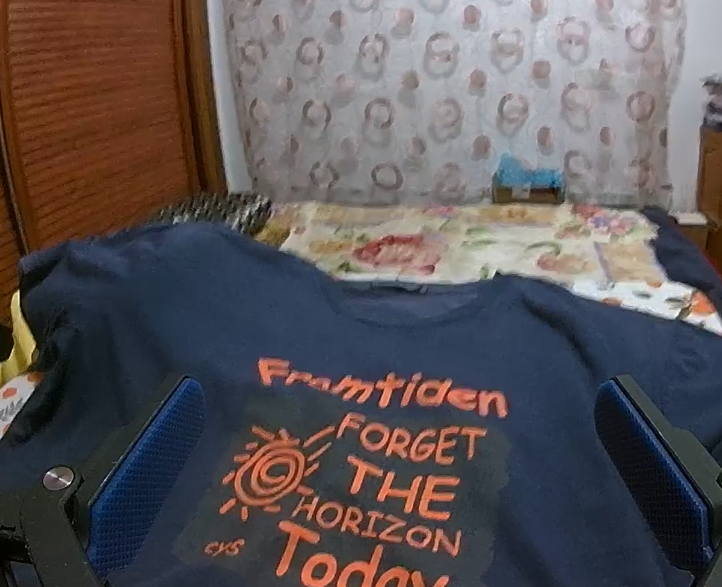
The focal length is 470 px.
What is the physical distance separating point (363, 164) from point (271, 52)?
0.76 metres

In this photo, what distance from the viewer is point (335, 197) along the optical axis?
2365 mm

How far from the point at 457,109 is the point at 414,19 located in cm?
48.6

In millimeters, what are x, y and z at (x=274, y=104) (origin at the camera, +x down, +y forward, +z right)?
(-959, 2231, -456)

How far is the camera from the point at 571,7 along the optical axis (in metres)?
1.67

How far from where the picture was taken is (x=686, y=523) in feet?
0.20

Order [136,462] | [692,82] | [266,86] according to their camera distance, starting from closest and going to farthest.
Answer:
[136,462] → [692,82] → [266,86]

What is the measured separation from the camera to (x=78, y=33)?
0.85m

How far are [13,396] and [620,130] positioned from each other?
2297 millimetres

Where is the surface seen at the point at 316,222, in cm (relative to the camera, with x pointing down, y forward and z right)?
(-22.7, 150.2, -14.6)

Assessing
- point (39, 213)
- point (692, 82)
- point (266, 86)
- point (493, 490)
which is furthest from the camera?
point (266, 86)

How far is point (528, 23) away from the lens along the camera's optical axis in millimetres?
1767

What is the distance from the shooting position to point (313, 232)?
55.94 inches

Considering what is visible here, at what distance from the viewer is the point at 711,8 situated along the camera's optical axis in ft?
4.68

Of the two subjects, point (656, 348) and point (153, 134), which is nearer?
point (656, 348)

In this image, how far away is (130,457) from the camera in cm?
8.2

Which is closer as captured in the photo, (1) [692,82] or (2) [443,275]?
(2) [443,275]

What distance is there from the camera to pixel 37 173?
83.6cm

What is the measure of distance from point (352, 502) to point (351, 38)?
7.274 feet

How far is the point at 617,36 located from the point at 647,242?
1206 millimetres

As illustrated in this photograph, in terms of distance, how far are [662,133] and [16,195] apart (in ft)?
7.97

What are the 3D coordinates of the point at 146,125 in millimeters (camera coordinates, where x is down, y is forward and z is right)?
(-466, 1184, -629)

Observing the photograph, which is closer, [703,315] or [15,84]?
[703,315]
